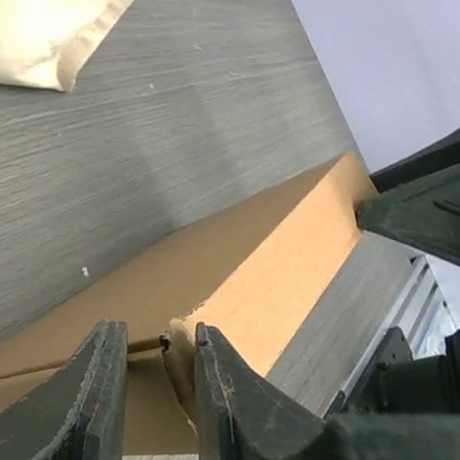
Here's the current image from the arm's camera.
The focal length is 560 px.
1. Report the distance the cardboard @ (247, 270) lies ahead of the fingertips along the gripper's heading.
3.7 centimetres.
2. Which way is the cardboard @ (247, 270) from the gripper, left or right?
Easy: right.
